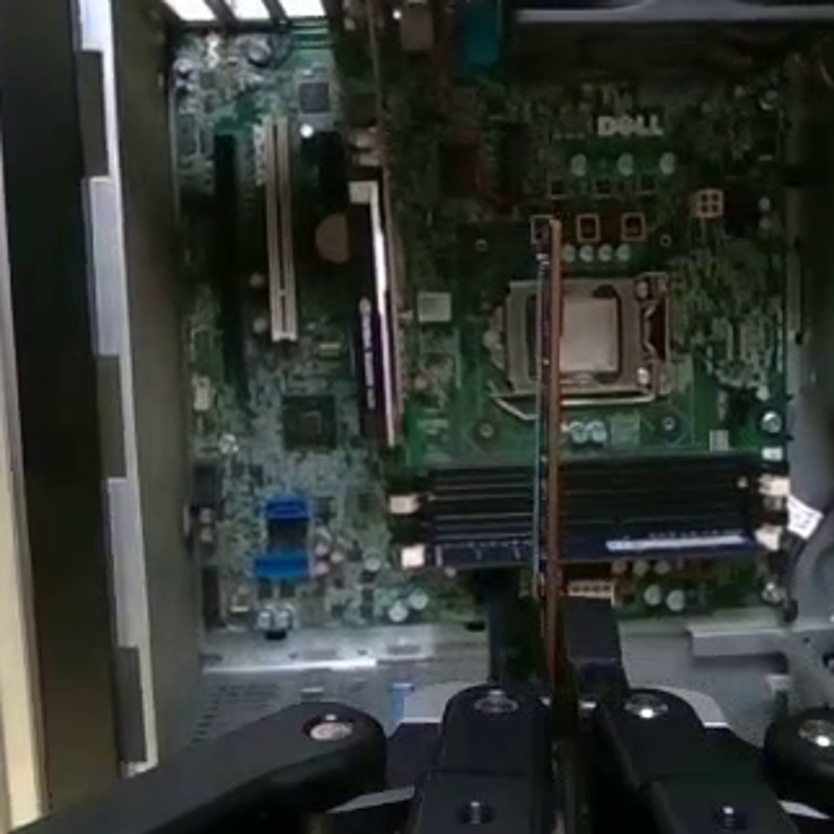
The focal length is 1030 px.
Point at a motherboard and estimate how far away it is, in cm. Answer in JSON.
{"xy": [371, 185], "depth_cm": 34.5}
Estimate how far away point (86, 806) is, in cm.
9.4
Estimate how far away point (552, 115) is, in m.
0.41
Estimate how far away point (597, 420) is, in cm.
42.2
